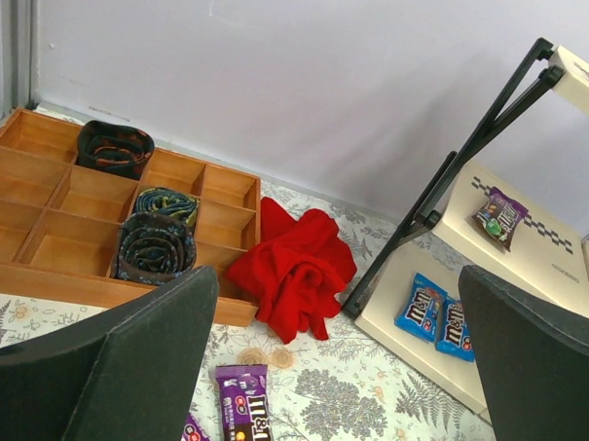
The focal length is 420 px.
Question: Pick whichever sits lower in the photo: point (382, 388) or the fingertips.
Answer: Point (382, 388)

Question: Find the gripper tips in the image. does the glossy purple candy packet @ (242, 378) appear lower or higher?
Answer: Lower

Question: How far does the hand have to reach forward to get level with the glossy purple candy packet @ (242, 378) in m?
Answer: 0.083 m

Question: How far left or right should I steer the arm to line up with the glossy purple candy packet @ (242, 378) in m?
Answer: Left: 0.116 m

